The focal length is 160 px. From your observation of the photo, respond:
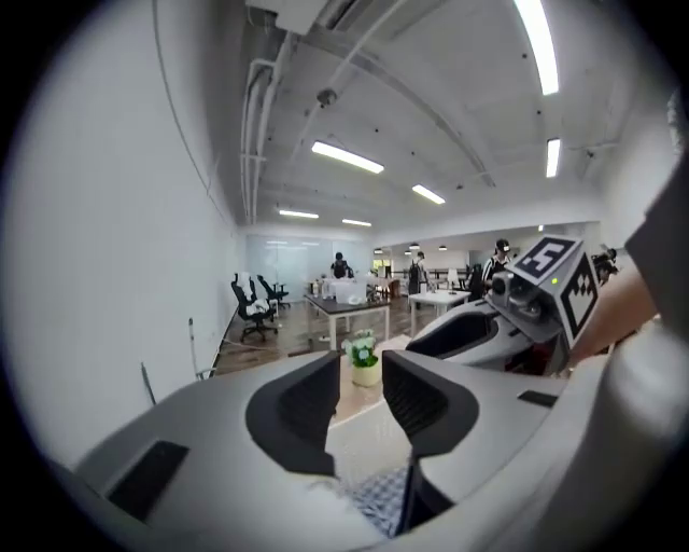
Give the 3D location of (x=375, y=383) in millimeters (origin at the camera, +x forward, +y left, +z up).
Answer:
(515, -65, -407)

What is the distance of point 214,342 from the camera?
1560 millimetres

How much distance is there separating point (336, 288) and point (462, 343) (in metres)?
1.776

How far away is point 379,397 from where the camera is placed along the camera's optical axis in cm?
45.4

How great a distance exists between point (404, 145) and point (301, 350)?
148.93 inches

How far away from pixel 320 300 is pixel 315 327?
3.738 ft

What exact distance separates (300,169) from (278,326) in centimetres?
335.0

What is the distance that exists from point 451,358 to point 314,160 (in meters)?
3.775

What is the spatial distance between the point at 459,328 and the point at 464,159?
3.871m

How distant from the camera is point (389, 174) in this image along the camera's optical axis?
3.417 meters

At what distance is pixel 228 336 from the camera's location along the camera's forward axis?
2.128 meters

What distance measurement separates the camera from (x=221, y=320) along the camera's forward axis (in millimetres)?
1993

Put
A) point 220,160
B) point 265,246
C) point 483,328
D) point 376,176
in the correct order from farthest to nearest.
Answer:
point 265,246, point 376,176, point 220,160, point 483,328

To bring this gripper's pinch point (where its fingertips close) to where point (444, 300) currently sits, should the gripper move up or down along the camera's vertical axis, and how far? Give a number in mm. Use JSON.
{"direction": "down", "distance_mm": 315}

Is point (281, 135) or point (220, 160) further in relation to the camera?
point (281, 135)

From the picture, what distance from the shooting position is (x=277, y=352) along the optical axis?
77.01 inches

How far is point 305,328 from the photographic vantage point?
9.341 feet

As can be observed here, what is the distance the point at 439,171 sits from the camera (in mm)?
3128

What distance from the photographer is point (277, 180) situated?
354.4 cm

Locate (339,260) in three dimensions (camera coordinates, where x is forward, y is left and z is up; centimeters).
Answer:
(292.5, 31.4, 18.1)

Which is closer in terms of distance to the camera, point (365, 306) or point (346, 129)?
point (365, 306)

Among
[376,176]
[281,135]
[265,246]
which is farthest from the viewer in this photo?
[265,246]

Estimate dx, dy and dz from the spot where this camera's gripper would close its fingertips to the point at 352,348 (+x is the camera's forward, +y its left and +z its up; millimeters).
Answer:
(419, 23, -218)

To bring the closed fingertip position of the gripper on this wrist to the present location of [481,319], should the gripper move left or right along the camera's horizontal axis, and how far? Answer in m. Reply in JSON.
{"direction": "right", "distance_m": 0.134}

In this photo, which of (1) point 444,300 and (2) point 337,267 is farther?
(2) point 337,267

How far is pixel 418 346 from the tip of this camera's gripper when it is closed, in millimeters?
83

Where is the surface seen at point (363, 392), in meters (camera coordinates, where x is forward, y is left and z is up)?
(0.477, -0.021, -0.418)
